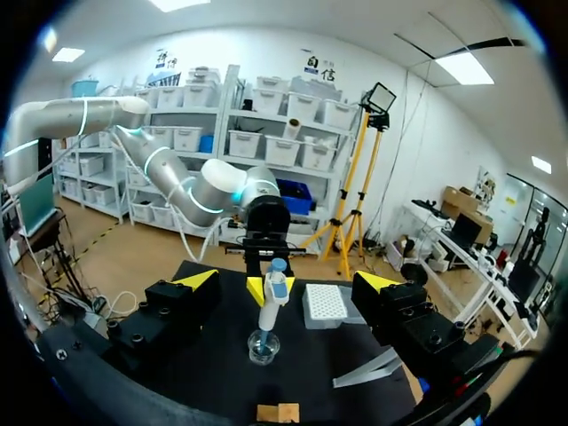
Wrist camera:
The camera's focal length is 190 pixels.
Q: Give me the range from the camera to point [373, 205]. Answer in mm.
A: Maybe 2329 millimeters.
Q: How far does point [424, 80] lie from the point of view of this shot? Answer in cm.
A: Point [424, 80] sits about 165.3 centimeters away.
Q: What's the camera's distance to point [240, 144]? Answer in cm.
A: The depth is 153.3 centimeters.
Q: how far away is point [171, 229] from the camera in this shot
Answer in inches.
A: Roughly 70.7 inches from the viewpoint.
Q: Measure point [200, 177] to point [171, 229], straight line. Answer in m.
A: About 1.817 meters, straight-line.
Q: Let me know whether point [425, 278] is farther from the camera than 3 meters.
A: No.
